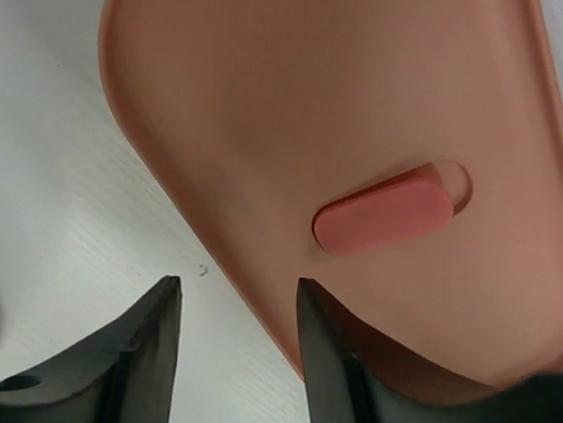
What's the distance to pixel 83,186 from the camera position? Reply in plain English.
About 15.2 cm from the camera.
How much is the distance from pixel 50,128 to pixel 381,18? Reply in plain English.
~9.6 cm
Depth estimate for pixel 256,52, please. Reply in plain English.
Somewhere near 12.4 cm.
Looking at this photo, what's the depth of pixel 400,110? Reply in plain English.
It's about 13.5 cm away.
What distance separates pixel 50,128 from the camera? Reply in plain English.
Somewhere near 14.1 cm.
